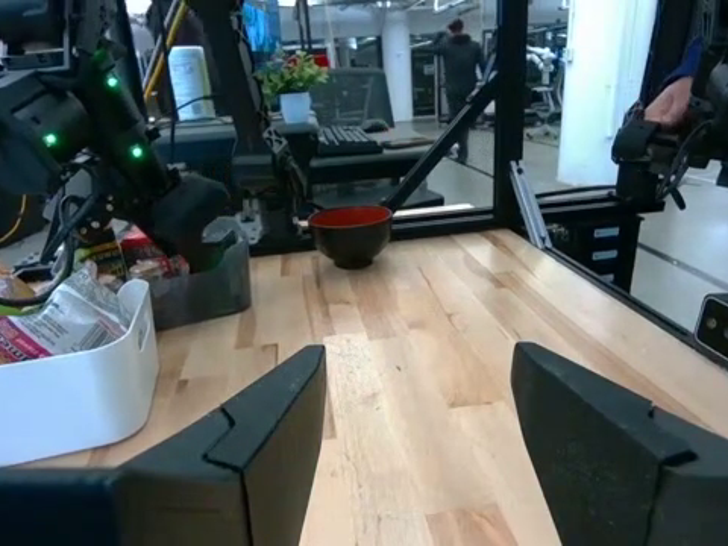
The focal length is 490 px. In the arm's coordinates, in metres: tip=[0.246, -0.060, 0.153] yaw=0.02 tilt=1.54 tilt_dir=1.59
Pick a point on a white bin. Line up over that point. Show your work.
White bin: pixel (11, 414)
Going straight down, the gripper lands: below the picture
Error right in the picture ≈ -0.268 m
Error up in the picture ≈ 0.176 m
Picture right, in the arm's axes = (cos(yaw), sin(yaw)) = (cos(0.02), sin(0.02)) = (1.000, 0.020)
Picture up, in the arm's axes = (-sin(yaw), cos(yaw)) = (-0.020, 1.000)
Move = error right · picture right + error up · picture up = -0.268 · (1.000, 0.020) + 0.176 · (-0.020, 1.000) = (-0.272, 0.171) m
New position = tip + move = (0.246, -0.060) + (-0.272, 0.171) = (-0.026, 0.111) m
Length of the move = √((-0.272)² + 0.171²) = 0.321 m
Lined up before the move (within 0.02 m)? 0.321 ≥ 0.02, so no
